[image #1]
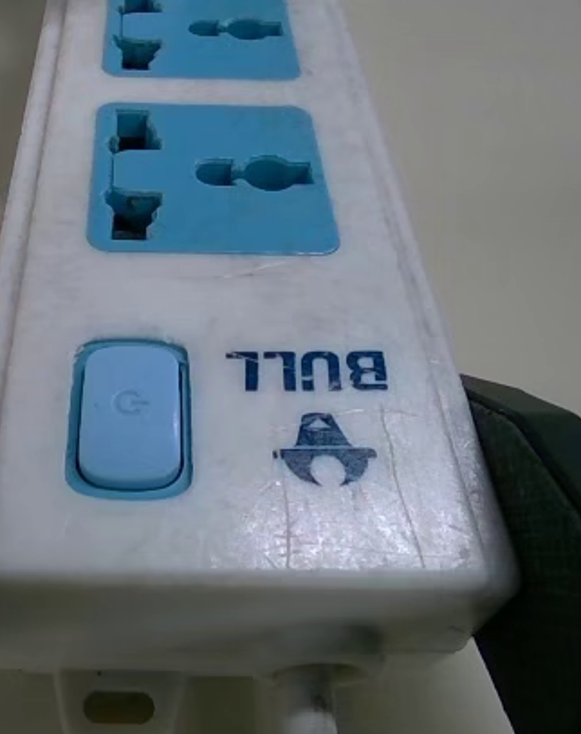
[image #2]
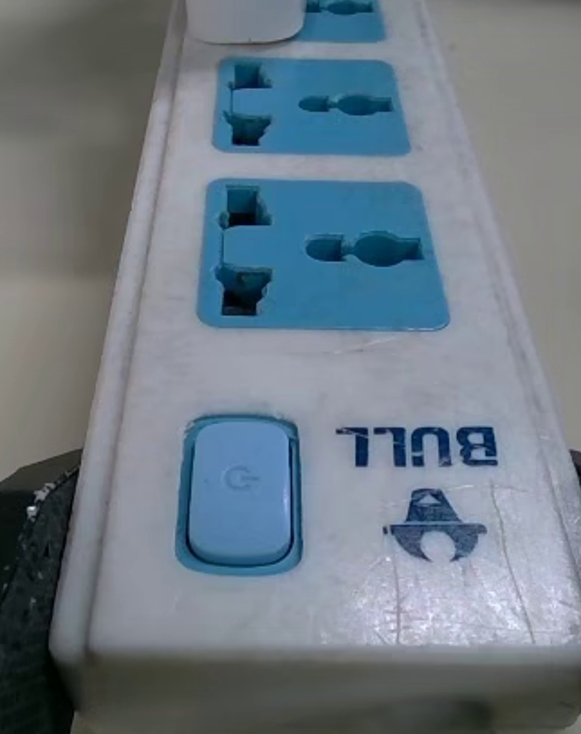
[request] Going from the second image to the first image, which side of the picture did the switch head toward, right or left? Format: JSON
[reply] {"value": "left"}
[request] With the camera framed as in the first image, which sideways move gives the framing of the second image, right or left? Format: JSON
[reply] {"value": "left"}
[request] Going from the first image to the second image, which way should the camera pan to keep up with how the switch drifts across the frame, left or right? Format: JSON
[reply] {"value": "right"}
